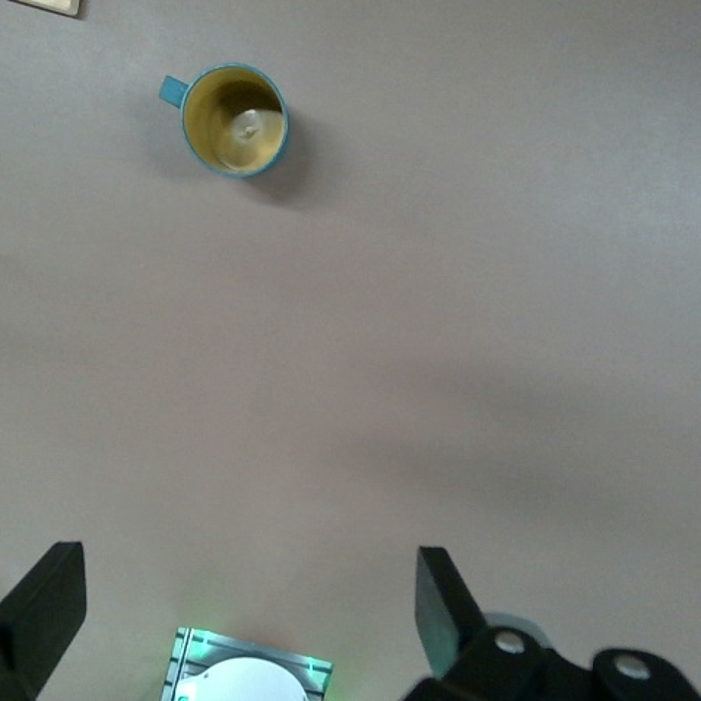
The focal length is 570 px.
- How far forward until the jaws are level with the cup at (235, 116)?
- approximately 38.0cm
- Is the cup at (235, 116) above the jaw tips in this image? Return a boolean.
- true
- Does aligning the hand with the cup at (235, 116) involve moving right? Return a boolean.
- false
